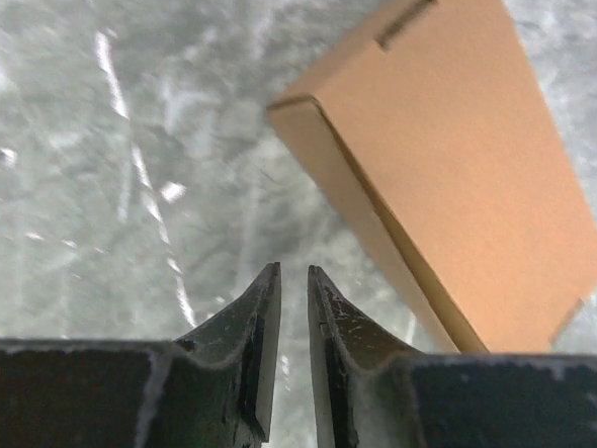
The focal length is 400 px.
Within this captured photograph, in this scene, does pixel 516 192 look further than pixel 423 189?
Yes

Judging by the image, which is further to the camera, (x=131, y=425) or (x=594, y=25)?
(x=594, y=25)

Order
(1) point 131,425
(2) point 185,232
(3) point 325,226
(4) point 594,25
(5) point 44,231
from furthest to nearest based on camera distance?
(4) point 594,25 → (3) point 325,226 → (2) point 185,232 → (5) point 44,231 → (1) point 131,425

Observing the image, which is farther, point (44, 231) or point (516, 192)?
point (516, 192)

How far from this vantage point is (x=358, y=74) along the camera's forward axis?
134 millimetres

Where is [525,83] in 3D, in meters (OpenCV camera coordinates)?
(0.096, -0.060, 0.167)

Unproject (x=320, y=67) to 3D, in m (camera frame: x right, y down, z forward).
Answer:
(0.009, -0.064, 0.162)

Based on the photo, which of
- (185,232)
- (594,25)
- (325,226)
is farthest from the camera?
(594,25)

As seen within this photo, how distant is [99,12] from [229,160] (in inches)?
2.83

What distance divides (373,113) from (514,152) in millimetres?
75

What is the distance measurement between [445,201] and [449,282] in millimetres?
35

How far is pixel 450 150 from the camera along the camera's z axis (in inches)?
6.13

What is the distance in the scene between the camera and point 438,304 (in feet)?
0.612

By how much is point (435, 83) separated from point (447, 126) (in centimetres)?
1.7

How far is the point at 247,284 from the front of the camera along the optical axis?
186mm

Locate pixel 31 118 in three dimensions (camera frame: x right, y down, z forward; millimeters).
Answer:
(-96, -38, 141)

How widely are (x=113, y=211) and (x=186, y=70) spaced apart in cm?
6.4

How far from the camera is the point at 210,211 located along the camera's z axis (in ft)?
0.568

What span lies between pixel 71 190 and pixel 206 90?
6.6 cm

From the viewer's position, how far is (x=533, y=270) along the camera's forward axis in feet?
0.621

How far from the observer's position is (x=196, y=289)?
0.176m

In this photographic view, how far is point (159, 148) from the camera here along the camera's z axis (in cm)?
16.0

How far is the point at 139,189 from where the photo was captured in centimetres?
15.9
